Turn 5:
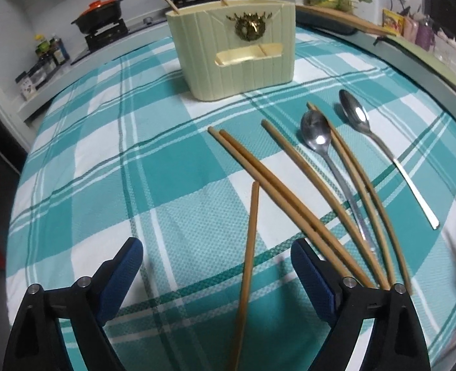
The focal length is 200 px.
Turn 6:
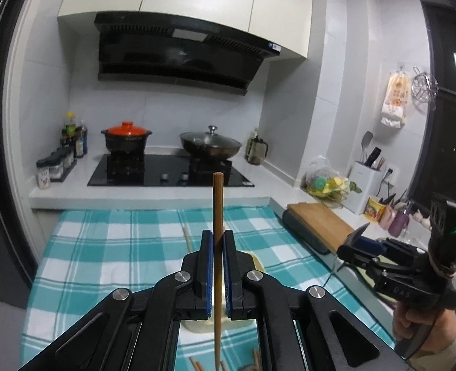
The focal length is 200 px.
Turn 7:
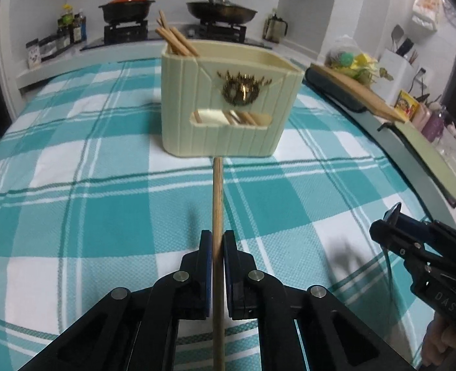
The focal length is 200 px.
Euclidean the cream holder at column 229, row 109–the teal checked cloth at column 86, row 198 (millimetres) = 183
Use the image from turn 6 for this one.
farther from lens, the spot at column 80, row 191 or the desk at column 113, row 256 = spot at column 80, row 191
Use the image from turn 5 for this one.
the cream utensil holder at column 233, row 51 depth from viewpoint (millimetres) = 201
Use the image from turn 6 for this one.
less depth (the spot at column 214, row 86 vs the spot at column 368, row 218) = spot at column 368, row 218
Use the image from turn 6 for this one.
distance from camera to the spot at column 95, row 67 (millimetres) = 804
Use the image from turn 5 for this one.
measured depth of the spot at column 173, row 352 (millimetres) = 100
